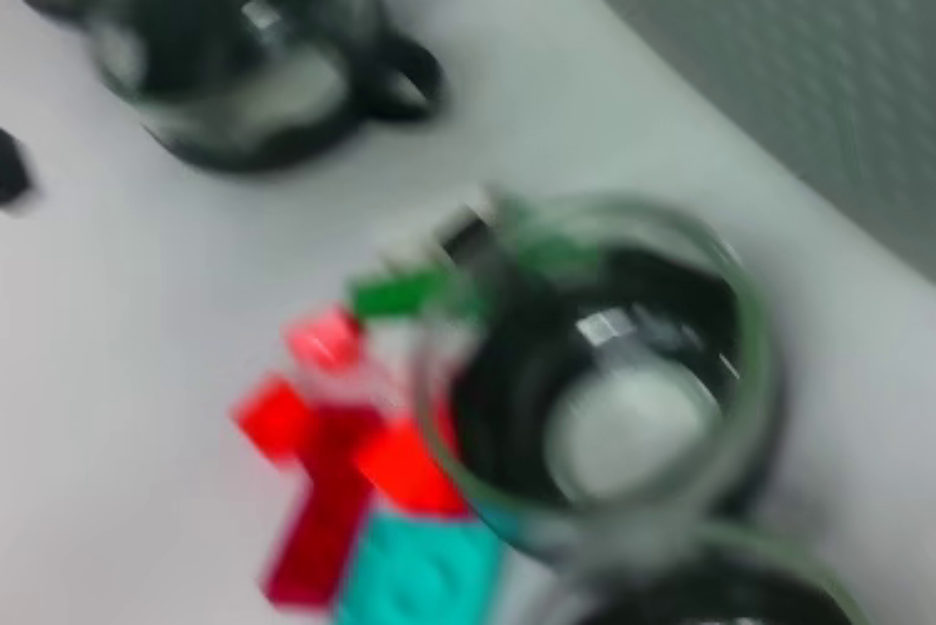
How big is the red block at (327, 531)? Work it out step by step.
Real size ≈ 3.2 cm
Edge pixels: (290, 607), (357, 473)
Size in pixels = √((357 − 290)² + (607 − 473)²) = 150 px
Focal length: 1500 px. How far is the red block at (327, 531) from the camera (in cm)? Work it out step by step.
Distance from the camera = focal length × real size ÷ size in pixels = 1500 × 3.2 ÷ 150 = 32.0 cm
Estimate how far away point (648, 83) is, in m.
0.401
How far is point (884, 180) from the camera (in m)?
0.306
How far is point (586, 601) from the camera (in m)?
0.297
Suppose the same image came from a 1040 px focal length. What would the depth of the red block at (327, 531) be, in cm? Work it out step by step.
Distance from the camera = focal length × real size ÷ size in pixels = 1040 × 3.2 ÷ 150 = 22.2 cm
